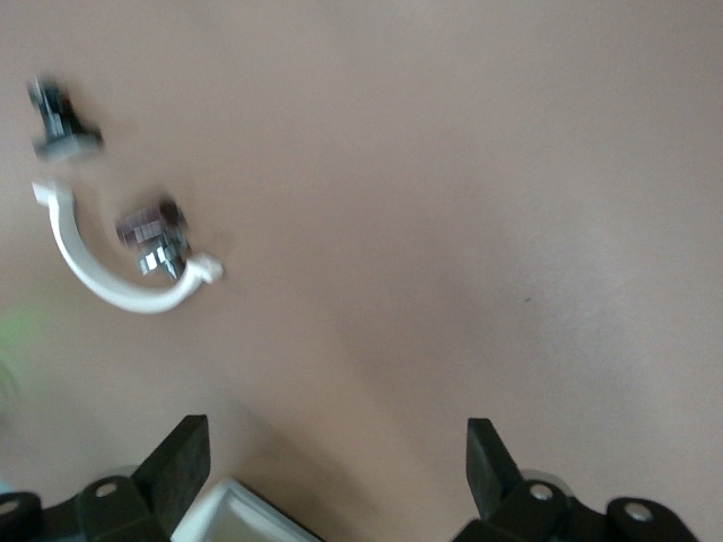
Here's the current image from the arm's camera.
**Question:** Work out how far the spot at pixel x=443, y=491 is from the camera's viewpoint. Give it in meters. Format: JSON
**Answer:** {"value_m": 0.538}

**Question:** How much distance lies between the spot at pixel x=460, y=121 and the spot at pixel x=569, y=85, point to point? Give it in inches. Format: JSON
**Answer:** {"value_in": 3.3}

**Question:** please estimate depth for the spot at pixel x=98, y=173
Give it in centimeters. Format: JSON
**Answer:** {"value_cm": 43.5}

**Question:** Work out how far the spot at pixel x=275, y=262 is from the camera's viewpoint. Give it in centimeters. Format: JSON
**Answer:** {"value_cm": 44.1}

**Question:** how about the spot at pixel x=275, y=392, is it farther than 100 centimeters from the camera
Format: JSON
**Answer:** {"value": false}

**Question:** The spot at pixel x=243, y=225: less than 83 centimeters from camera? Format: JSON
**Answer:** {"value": true}

